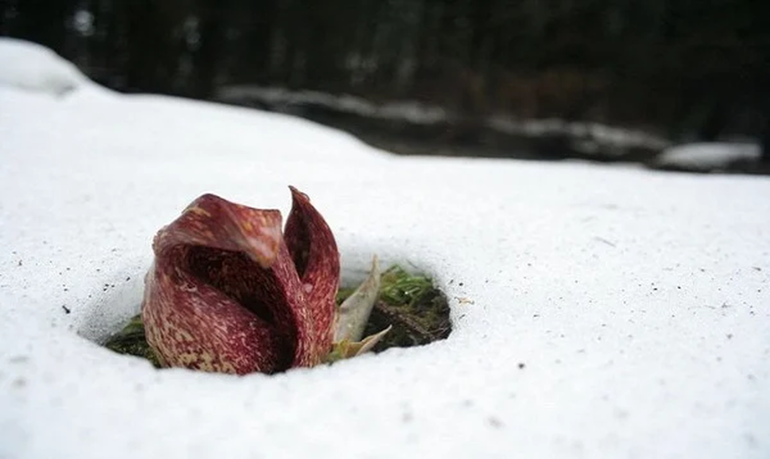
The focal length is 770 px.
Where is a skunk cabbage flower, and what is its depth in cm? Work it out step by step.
Position in the image: (243, 288)
Edges: (142, 304), (338, 275)
Size in pixels = sqrt((338 - 142)^2 + (304 - 275)^2) = 198 px
Physical size: about 9.0 cm
Distance from the camera = focal length * physical size / size in pixels = 770 * 9.0 / 198 = 35.0 cm
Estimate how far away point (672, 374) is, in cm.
33.2
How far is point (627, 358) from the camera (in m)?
0.341
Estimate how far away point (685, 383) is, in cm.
32.7
